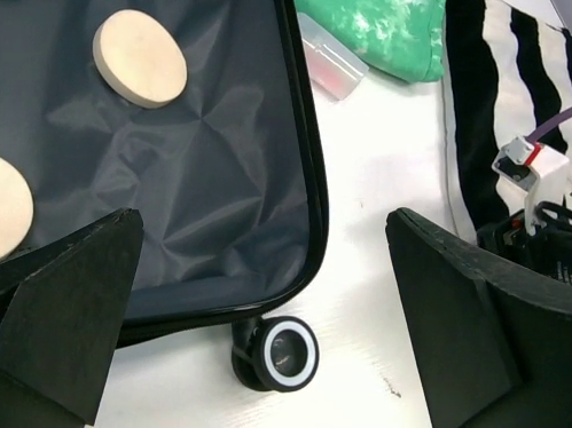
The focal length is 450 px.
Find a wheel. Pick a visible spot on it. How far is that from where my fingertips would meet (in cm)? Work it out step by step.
Where the fingertips would meet: at (264, 208), depth ≈ 14.9 cm
Wheel: at (284, 348), depth ≈ 34.0 cm
Forward = object depth - fingertip depth = 34.0 - 14.9 = 19.1 cm
Right of the fingertips ≈ 0.8 cm
Down from the fingertips ≈ 12.7 cm
Straight-line distance = sqrt(forward^2 + right^2 + down^2) = sqrt(19.1^2 + 0.8^2 + 12.7^2) = 23.0 cm
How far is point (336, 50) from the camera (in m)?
0.478
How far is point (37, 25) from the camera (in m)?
0.393
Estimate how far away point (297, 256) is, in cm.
30.9
